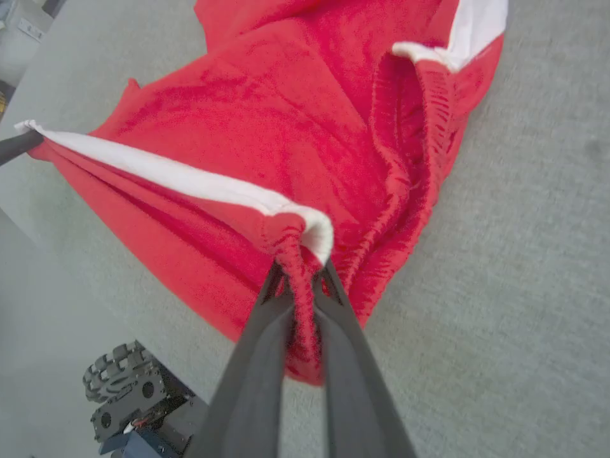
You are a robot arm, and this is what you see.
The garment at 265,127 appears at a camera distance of 0.212 m.
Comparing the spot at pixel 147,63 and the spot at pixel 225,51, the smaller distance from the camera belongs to the spot at pixel 225,51.
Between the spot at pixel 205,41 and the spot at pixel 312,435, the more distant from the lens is the spot at pixel 205,41.
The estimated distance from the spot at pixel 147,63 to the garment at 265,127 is 0.187 m.
